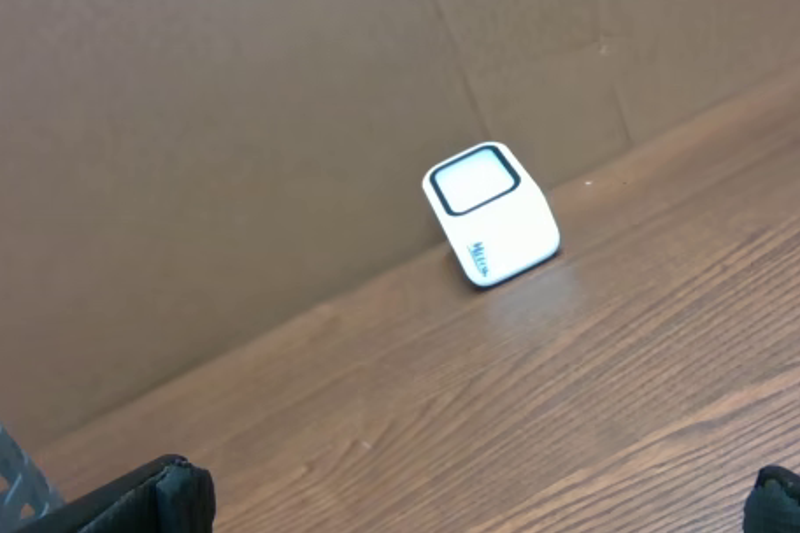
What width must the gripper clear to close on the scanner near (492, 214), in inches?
About 3.6in.

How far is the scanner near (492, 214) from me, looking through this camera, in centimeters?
About 48.5cm.

